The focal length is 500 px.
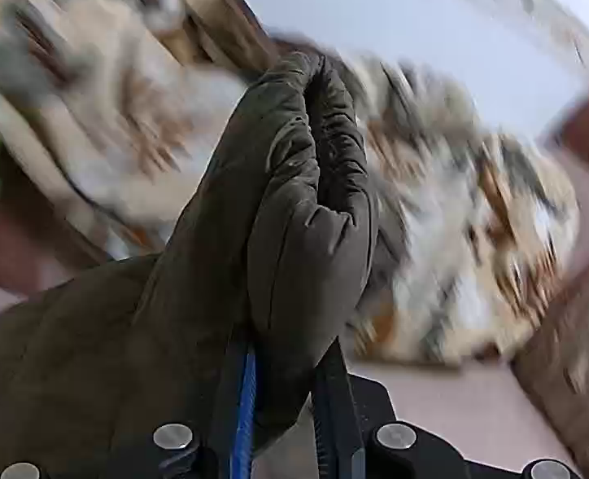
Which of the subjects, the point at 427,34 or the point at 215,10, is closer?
the point at 215,10

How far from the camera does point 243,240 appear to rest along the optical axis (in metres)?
0.112

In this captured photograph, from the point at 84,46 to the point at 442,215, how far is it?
0.509 metres

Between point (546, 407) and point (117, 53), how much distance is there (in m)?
0.843

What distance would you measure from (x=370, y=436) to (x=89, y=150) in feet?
1.405

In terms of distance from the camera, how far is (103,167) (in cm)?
44.7

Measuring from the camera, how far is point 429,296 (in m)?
0.632

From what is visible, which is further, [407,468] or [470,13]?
[470,13]

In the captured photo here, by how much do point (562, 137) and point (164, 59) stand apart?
2.792ft

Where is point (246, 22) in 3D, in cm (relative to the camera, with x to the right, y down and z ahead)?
(-5.8, -26.4, 57.1)

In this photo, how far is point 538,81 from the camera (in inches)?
34.92

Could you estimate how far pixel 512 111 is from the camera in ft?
2.999

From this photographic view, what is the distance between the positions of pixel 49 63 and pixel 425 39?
621 millimetres

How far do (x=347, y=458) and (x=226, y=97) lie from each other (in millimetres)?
537

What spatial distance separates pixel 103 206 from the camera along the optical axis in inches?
18.03

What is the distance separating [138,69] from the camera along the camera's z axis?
49.4cm

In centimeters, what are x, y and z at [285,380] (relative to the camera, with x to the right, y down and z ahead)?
(-0.2, 3.1, 10.8)

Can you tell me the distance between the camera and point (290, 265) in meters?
0.097

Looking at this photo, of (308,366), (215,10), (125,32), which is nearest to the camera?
(308,366)

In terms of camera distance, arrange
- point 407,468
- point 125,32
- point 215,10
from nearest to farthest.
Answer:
point 407,468, point 125,32, point 215,10

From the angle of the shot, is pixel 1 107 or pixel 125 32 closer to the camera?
pixel 1 107

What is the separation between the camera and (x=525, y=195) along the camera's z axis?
788 mm

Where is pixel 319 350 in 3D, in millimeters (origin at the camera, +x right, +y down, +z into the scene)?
(5, 23, 103)
